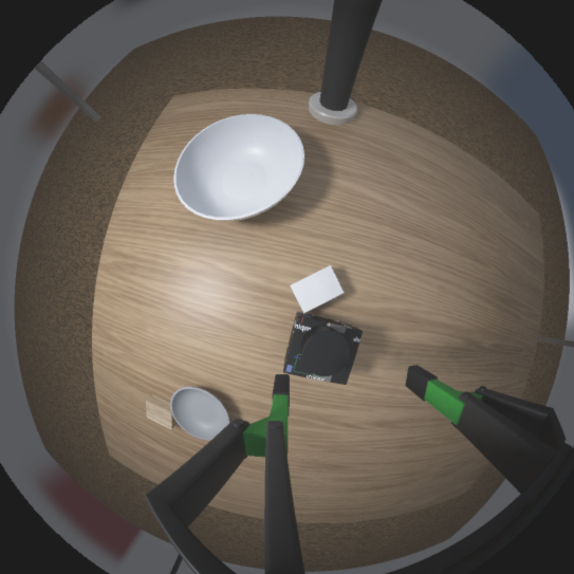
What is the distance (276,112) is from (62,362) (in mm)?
2761

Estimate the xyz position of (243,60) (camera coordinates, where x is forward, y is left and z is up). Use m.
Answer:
(1.246, 0.465, 2.397)

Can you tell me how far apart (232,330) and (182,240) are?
0.155 metres

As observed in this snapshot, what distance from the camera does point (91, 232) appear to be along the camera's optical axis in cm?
121.5

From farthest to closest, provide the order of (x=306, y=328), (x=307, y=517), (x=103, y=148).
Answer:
(x=103, y=148) > (x=307, y=517) > (x=306, y=328)

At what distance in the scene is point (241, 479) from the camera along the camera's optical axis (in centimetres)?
27.2

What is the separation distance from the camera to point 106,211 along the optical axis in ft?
3.987

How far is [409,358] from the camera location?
0.274 metres

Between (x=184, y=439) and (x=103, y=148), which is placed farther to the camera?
(x=103, y=148)

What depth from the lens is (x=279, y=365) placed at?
27.8 centimetres

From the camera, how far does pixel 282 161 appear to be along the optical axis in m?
0.268

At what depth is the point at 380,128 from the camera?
28.7cm

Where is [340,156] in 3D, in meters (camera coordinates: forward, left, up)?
(0.286, -0.087, 0.210)

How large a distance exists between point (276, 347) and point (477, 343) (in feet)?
1.231

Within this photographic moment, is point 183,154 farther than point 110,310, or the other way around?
point 110,310

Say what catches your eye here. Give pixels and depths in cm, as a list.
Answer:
- box (299, 333): 21.8 cm
- bowl (199, 412): 27.4 cm
- block (317, 289): 24.9 cm

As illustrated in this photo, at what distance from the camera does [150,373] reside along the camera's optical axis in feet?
0.926

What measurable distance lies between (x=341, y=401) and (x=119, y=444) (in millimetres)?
518
